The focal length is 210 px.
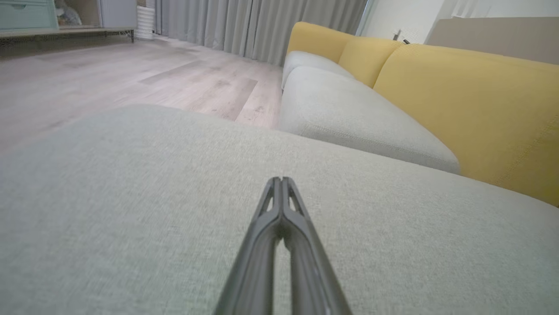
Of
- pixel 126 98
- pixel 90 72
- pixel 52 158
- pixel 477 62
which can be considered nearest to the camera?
pixel 52 158

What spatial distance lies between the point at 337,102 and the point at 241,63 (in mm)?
2463

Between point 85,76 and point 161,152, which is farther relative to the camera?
point 85,76

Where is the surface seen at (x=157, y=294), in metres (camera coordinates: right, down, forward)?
(-0.077, 0.082, 0.132)

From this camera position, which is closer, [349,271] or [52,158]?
[349,271]

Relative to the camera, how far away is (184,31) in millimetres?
3104

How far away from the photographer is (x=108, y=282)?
13.1 cm

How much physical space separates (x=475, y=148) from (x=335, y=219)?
0.74 m

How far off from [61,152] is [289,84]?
1091 mm

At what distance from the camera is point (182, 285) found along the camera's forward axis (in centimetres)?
14.0

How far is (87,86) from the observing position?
1.16m

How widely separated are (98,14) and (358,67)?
90.32 inches

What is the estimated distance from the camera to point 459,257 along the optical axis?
212 mm

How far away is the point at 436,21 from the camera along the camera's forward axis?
144.3 centimetres

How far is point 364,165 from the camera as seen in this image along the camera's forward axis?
1.129ft

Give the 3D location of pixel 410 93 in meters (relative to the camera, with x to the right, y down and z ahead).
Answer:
(0.670, -0.372, 1.068)

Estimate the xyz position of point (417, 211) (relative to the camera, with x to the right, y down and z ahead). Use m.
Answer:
(0.172, 0.056, 0.261)

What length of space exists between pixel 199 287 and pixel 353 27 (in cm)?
378.5

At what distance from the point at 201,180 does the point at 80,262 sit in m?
0.11

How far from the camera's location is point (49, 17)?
1.33 m

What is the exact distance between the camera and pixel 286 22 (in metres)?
3.04

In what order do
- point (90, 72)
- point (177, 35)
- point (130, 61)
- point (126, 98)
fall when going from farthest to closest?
point (177, 35)
point (130, 61)
point (90, 72)
point (126, 98)

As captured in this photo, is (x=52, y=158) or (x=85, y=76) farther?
(x=85, y=76)
